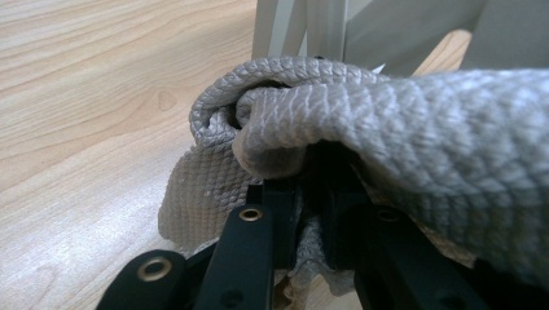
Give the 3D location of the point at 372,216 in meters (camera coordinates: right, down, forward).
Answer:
(0.024, 0.015, 0.068)

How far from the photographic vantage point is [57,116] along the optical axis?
0.529 feet

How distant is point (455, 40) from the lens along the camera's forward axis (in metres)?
0.25

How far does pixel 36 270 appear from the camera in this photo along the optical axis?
0.424 feet

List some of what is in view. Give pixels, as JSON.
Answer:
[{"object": "bunched grey cloth", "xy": [361, 122]}]

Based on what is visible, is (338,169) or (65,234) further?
(65,234)

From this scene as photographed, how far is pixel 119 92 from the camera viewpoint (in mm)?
175

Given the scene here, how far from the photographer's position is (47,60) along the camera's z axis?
17.6 centimetres

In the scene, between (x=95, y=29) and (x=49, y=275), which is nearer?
(x=49, y=275)

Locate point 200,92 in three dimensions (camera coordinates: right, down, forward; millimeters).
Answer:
(-48, -41, 184)

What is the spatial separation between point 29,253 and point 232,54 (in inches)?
6.42

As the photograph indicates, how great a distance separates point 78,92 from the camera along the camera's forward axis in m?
0.17

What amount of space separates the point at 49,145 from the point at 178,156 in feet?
0.23

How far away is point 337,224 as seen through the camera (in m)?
0.07

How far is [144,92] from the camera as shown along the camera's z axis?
0.18 m

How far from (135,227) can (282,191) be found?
0.10 meters

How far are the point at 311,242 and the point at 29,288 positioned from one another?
0.13m

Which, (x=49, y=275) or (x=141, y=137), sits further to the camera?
(x=141, y=137)
